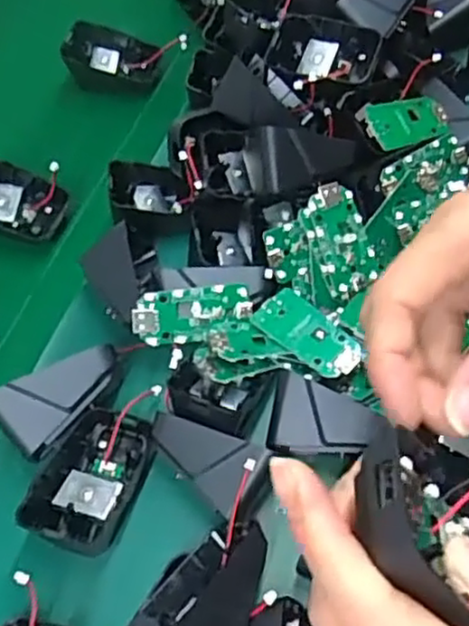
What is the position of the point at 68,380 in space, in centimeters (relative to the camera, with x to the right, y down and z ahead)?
(-8.3, 3.2, 37.5)

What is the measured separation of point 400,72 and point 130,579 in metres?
0.361

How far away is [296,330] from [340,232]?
6.5 centimetres

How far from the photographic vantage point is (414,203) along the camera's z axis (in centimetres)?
40.2

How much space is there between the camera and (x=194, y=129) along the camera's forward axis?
0.440 metres

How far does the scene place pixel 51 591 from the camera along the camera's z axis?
37.8 centimetres

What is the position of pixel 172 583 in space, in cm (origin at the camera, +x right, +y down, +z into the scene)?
(-2.5, 12.2, 33.3)

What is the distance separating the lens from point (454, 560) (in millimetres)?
179

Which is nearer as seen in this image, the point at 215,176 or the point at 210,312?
the point at 210,312

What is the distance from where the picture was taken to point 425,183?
0.409m

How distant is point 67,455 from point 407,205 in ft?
0.774

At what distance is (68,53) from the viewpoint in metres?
0.508

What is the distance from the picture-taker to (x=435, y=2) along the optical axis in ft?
1.631

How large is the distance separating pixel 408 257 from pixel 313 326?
0.577 ft

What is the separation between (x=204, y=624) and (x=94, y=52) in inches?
16.33

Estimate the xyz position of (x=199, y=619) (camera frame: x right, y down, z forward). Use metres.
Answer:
(-0.011, 0.120, 0.291)

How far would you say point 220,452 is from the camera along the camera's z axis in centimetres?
34.5

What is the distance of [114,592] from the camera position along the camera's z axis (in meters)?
0.375

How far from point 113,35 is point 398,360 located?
1.407ft

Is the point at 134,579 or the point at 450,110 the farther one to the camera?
the point at 450,110
